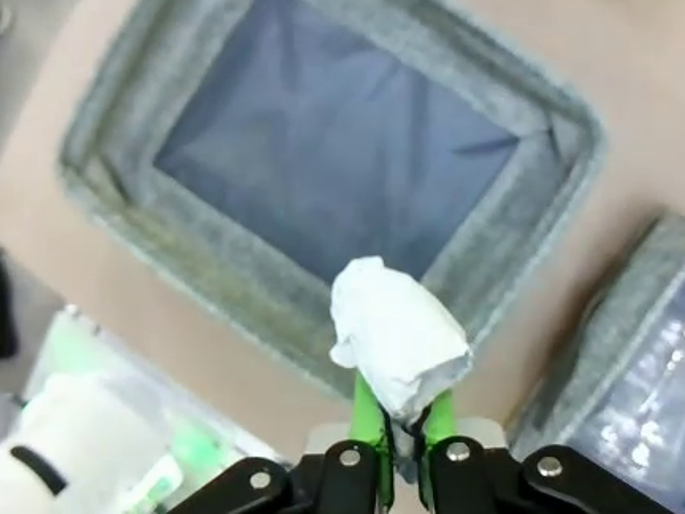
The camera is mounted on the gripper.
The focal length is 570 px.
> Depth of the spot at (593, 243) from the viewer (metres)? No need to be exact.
0.37 metres
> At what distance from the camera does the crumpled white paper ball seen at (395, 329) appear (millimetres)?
127 millimetres
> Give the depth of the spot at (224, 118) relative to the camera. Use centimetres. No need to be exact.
40 centimetres
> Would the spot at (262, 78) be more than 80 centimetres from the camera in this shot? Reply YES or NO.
NO
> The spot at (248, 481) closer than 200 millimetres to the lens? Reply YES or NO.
YES
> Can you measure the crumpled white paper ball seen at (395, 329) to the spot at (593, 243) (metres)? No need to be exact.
0.30 metres
